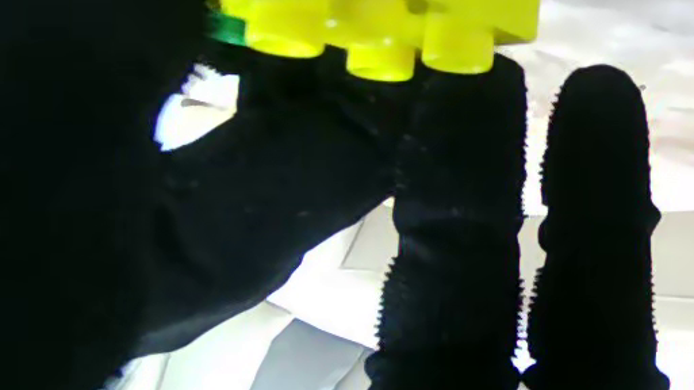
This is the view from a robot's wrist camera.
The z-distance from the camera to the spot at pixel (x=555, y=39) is 22.3 centimeters.
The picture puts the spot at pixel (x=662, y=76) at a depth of 22.7 centimeters.
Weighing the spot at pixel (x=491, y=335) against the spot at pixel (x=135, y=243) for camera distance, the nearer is the spot at pixel (x=135, y=243).
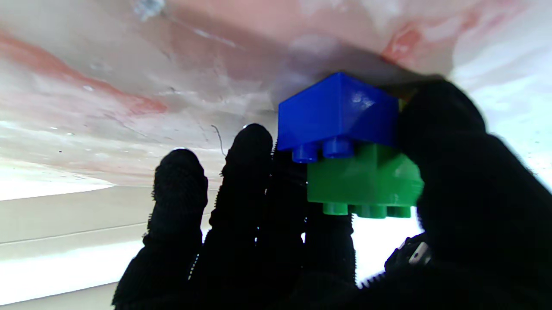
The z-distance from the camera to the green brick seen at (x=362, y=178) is 7.5 centimeters.
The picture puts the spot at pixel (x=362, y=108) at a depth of 7.2 centimeters.
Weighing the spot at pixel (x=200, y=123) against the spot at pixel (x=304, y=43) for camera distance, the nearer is the spot at pixel (x=304, y=43).
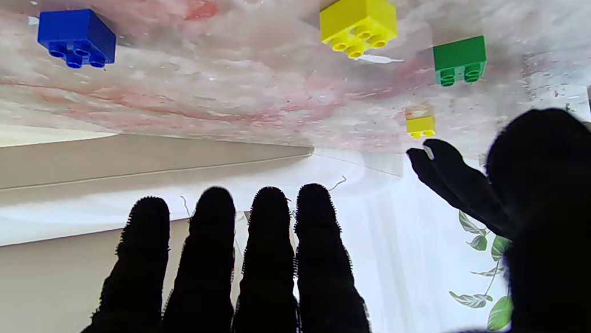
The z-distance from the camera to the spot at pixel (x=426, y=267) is 75.4 centimeters.
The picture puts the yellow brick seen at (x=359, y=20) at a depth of 17.2 centimeters.
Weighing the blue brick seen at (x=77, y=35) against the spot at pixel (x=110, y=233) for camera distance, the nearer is the blue brick seen at (x=77, y=35).
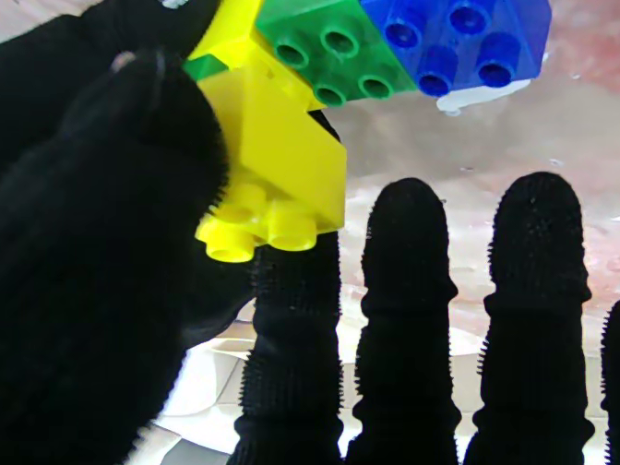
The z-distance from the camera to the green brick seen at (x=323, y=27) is 11.8 centimeters.
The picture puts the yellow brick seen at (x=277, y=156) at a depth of 9.3 centimeters.
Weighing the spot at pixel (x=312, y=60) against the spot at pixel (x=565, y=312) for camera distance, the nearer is the spot at pixel (x=565, y=312).
